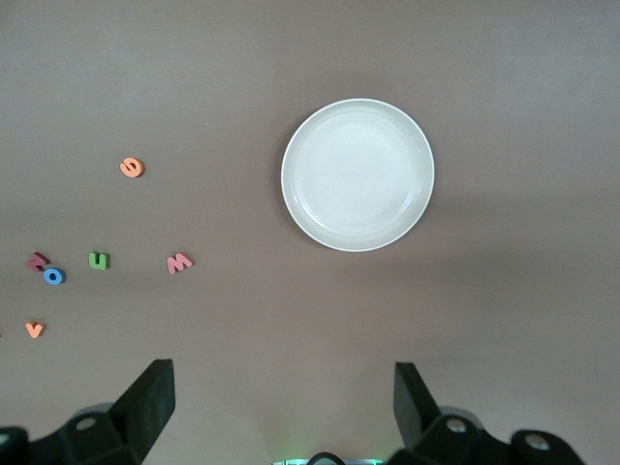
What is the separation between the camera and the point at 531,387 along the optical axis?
1.984 feet

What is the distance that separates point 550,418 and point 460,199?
41.9 centimetres

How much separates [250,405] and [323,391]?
0.402 feet

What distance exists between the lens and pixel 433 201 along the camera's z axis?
1.696 ft

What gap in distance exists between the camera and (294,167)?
1.608ft

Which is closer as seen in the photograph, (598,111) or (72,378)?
(598,111)

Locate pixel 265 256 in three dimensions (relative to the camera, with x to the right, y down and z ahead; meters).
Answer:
(-0.067, 0.032, 0.540)

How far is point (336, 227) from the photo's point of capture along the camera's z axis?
0.521 meters

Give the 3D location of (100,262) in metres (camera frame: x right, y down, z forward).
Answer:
(-0.304, 0.040, 0.534)

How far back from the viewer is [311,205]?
20.12 inches

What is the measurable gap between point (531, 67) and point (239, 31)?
1.208 feet

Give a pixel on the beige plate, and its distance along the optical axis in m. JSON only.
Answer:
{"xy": [357, 174], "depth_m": 0.502}

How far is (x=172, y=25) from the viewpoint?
45.5 centimetres

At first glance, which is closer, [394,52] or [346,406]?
[394,52]

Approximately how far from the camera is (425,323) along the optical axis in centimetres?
57.1

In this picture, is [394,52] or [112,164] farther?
[112,164]

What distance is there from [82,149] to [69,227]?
0.114 m

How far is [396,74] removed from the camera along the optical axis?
0.471 meters
